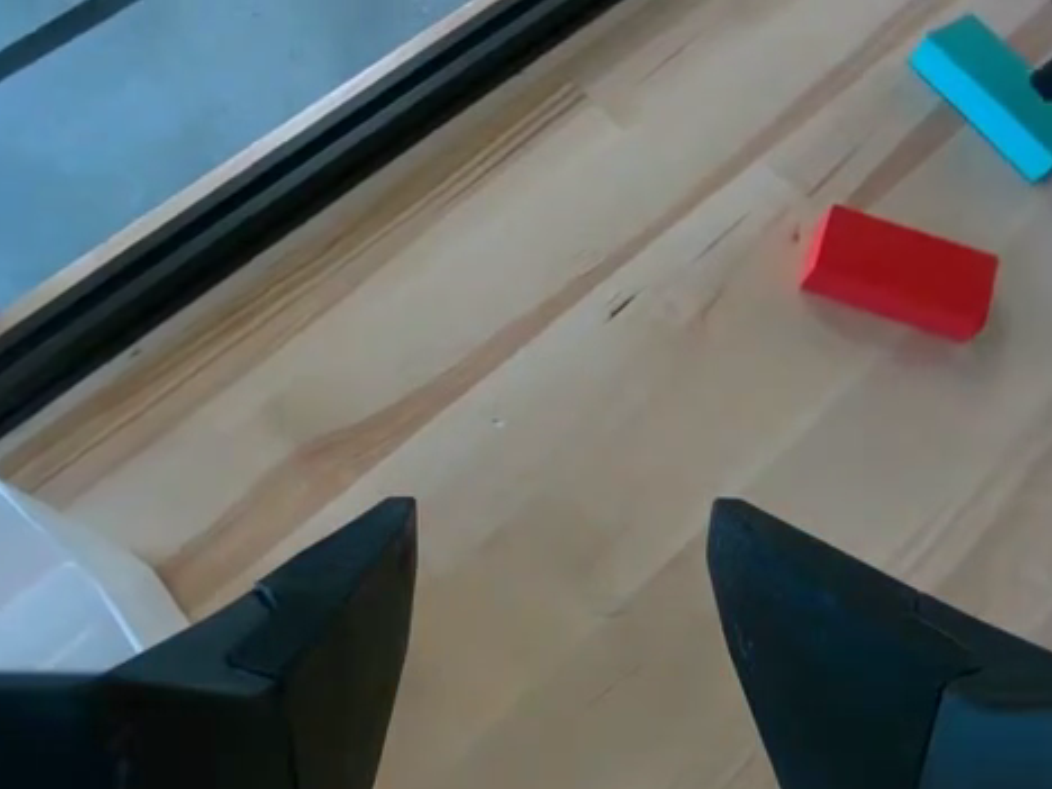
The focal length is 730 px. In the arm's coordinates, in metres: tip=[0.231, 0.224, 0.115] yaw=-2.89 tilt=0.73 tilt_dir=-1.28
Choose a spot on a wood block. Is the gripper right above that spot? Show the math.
Wood block: at (965, 61)
Where the gripper would land: (557, 622)
Offset right in the picture ≈ 0.168 m
Offset up in the picture ≈ 0.213 m
Picture right, in the arm's axes = (cos(yaw), sin(yaw)) = (cos(-2.89), sin(-2.89)) = (-0.969, -0.249)
Picture up, in the arm's axes = (-sin(yaw), cos(yaw)) = (0.249, -0.969)
Move = offset right × picture right + offset up × picture up = 0.168 × (-0.969, -0.249) + 0.213 × (0.249, -0.969) = (-0.110, -0.248) m
New position = tip + move = (0.231, 0.224) + (-0.110, -0.248) = (0.121, -0.024) m
Distance to move = √((-0.110)² + (-0.248)²) = 0.271 m
Lined up (within 0.02 m)? 0.271 ≥ 0.02, so no
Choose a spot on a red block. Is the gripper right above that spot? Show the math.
Red block: at (886, 268)
Where the gripper would land: (557, 622)
Offset right in the picture ≈ 0.119 m
Offset up in the picture ≈ 0.118 m
Picture right, in the arm's axes = (cos(yaw), sin(yaw)) = (cos(-2.89), sin(-2.89)) = (-0.969, -0.249)
Picture up, in the arm's axes = (-sin(yaw), cos(yaw)) = (0.249, -0.969)
Move = offset right × picture right + offset up × picture up = 0.119 × (-0.969, -0.249) + 0.118 × (0.249, -0.969) = (-0.086, -0.144) m
New position = tip + move = (0.231, 0.224) + (-0.086, -0.144) = (0.145, 0.080) m
Distance to move = √((-0.086)² + (-0.144)²) = 0.168 m
Lined up (within 0.02 m)? 0.168 ≥ 0.02, so no
